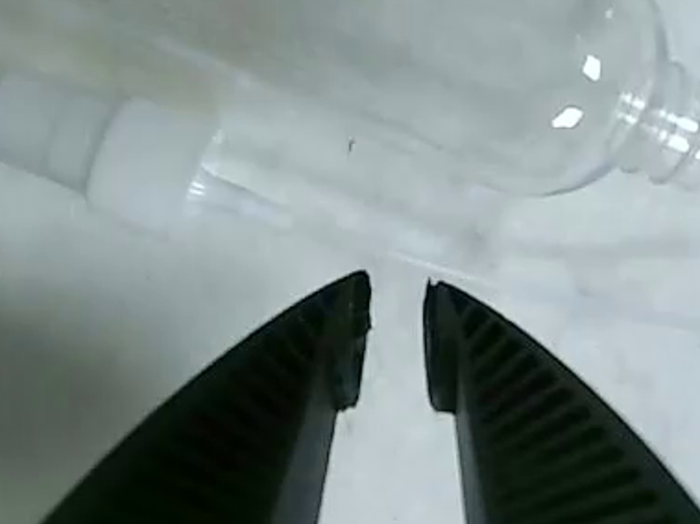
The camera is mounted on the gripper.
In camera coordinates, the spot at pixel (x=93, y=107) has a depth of 16.1 centimeters.
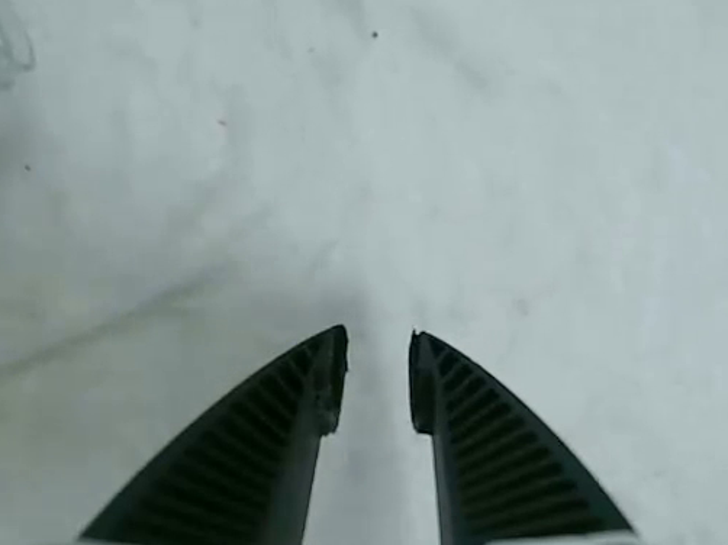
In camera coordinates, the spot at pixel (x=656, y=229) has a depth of 15.2 centimeters.
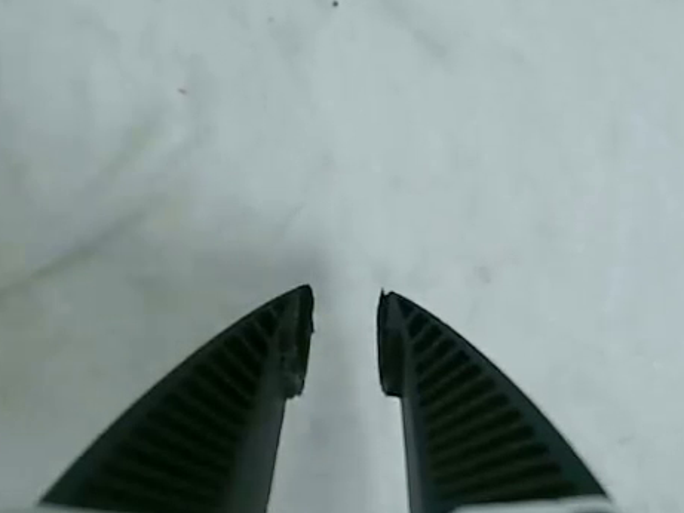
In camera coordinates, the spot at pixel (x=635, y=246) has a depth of 15.2 centimeters.
